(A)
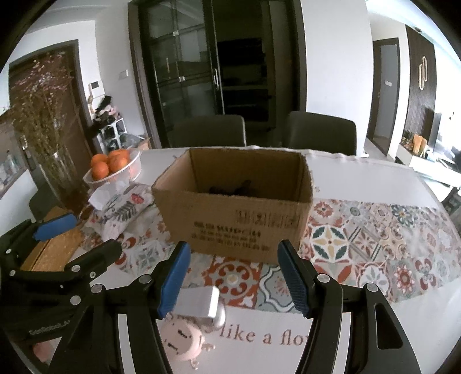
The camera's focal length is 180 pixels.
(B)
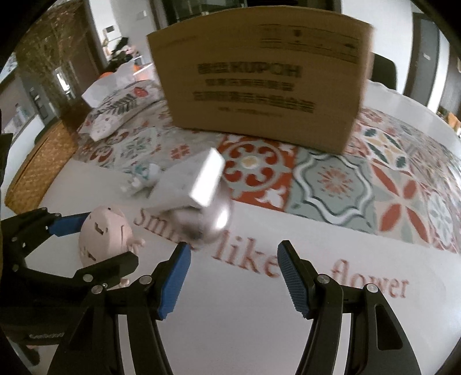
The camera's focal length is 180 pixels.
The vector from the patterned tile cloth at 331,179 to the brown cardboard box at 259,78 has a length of 12cm.
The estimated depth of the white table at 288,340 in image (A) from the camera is 19cm.
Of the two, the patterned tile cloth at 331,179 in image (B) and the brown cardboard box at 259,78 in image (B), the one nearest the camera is the brown cardboard box.
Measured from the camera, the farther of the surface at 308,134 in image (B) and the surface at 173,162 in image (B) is the surface at 173,162 in image (B).
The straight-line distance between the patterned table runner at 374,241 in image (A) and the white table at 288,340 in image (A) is 28cm.
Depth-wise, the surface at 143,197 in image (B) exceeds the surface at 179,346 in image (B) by 8cm.
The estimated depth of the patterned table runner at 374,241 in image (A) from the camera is 29cm.
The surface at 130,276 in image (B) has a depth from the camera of 13cm.
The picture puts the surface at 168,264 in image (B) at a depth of 8cm.
